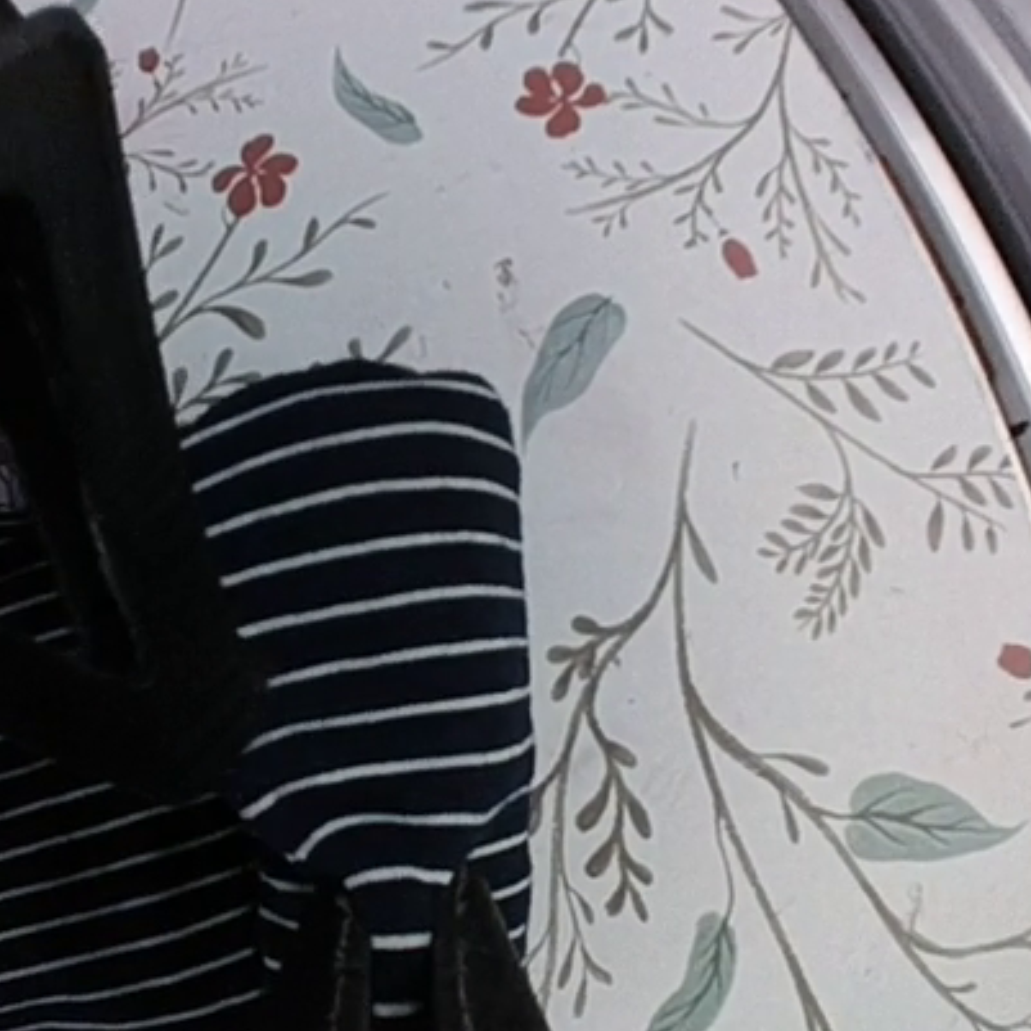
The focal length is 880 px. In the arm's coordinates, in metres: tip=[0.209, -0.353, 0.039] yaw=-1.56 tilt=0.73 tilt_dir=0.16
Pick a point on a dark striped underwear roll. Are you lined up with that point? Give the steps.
Dark striped underwear roll: at (42, 916)
Spot straight below the gripper: (402, 911)
Offset right in the image ≈ -0.059 m
Offset up in the image ≈ -0.010 m
Image right, in the arm's axes = (cos(yaw), sin(yaw)) = (cos(-1.56), sin(-1.56)) = (0.011, -1.000)
Image up, in the arm's axes = (-sin(yaw), cos(yaw)) = (1.000, 0.011)
Move = offset right * image right + offset up * image up = -0.059 * (0.011, -1.000) + (-0.010) * (1.000, 0.011) = (-0.011, 0.059) m
New position = tip + move = (0.209, -0.353) + (-0.011, 0.059) = (0.198, -0.294) m
Distance to move = sqrt((-0.011)^2 + 0.059^2) = 0.060 m
Lined up (within 0.02 m)? 0.060 >= 0.02, so no
